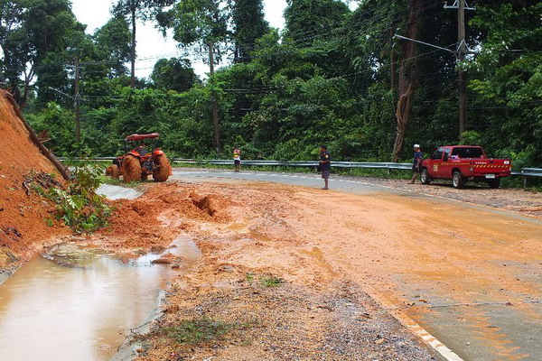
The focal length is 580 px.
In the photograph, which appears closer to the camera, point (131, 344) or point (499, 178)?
point (131, 344)

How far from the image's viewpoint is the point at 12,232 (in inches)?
444

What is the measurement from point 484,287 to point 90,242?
8.24 meters

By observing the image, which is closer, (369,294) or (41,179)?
(369,294)

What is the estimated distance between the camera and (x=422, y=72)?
3478cm

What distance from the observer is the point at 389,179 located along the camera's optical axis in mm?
29703

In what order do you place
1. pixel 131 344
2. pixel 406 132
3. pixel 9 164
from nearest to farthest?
pixel 131 344 < pixel 9 164 < pixel 406 132

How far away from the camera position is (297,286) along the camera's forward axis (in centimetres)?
833

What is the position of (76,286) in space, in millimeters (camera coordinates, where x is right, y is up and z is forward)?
(-3001, -1636, 8875)

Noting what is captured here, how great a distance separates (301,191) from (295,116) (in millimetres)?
21897

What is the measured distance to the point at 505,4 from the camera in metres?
28.6

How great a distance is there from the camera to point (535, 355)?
5477 mm

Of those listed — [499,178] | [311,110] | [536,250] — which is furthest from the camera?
[311,110]

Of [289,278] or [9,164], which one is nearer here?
[289,278]

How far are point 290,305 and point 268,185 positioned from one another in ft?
59.0

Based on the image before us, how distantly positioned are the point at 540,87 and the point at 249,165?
2293cm

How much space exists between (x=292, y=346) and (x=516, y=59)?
2552 centimetres

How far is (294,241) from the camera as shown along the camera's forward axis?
12203mm

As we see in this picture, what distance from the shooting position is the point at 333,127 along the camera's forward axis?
134 ft

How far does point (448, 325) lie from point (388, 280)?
7.42 feet

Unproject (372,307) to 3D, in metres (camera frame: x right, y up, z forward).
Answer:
(1.26, -1.57, 7.13)

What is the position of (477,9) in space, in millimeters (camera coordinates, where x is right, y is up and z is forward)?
(10520, 8724, 29344)

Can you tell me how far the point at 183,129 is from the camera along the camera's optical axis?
5212 centimetres
